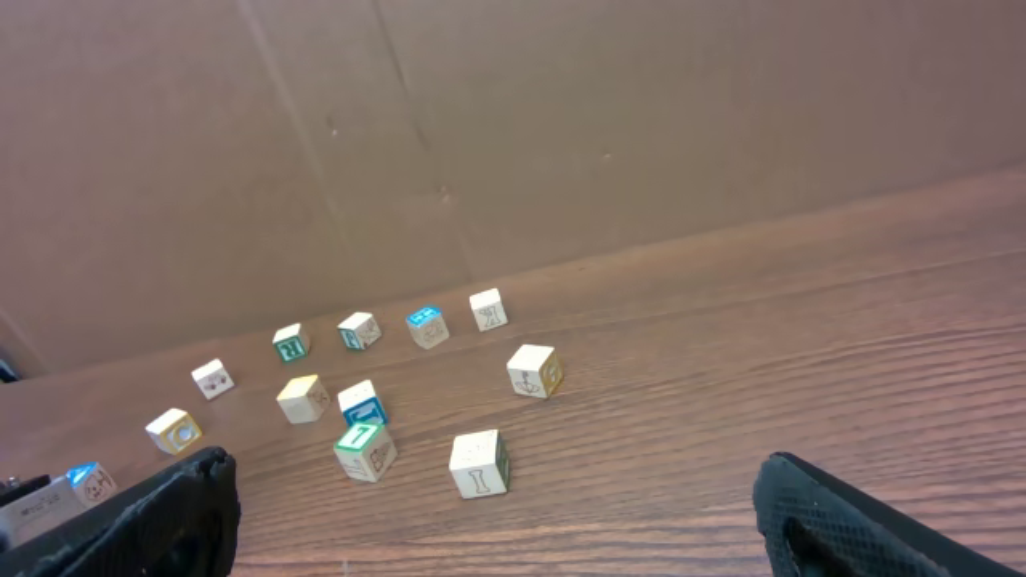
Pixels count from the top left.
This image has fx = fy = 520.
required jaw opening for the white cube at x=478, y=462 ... 3.6 centimetres
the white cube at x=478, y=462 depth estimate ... 32.5 centimetres
